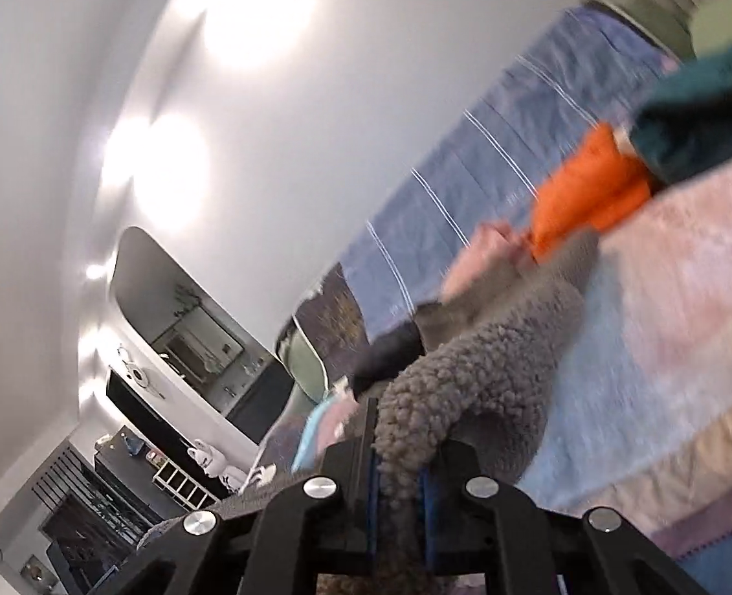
Give an estimate of the distance between the surface at column 305, row 250 and the quilt at column 731, row 309.
1: 1.97 meters 2: 0.98 meters
1: 1.97 meters
Tell me the distance between the camera and the quilt at column 731, row 309.
1: 0.19 meters 2: 0.11 meters
1: 0.19 meters
I want to know how far the surface at column 101, row 396 is from the camera.
1: 7.14 meters 2: 12.61 meters 3: 2.29 meters 4: 4.04 meters
4: 4.04 meters
Say whether the surface at column 305, row 250 is located less than 0.9 meters from the camera that shot this.
1: Yes 2: No
2: No
Of the surface at column 420, row 112 and the surface at column 676, row 546, which is a longer way from the camera?
1: the surface at column 676, row 546 2: the surface at column 420, row 112
2: the surface at column 420, row 112
I'm trying to figure out if the surface at column 224, row 341 or the surface at column 542, row 476 is closer to the camera. Which?
1: the surface at column 224, row 341 2: the surface at column 542, row 476
2: the surface at column 542, row 476
